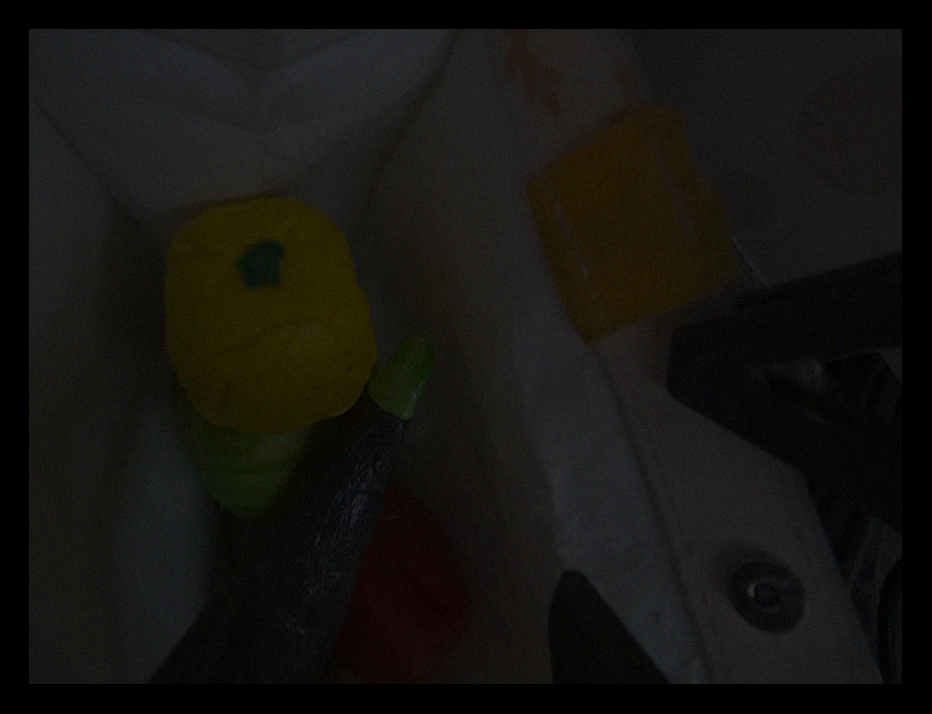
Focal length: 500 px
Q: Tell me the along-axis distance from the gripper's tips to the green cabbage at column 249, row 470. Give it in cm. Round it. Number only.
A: 8
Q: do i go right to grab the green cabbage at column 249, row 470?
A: No
